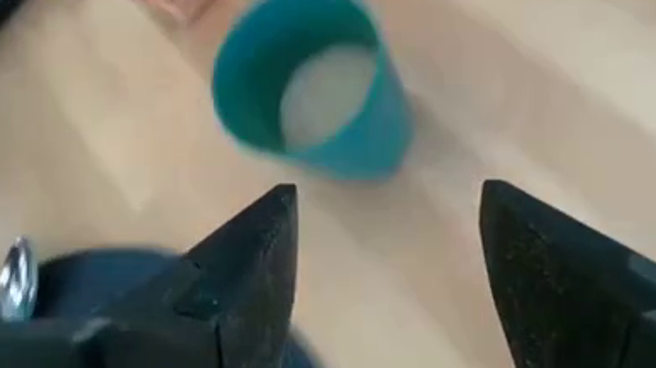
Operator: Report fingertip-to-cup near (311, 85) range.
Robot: About 18.2 cm from the cup near (311, 85).
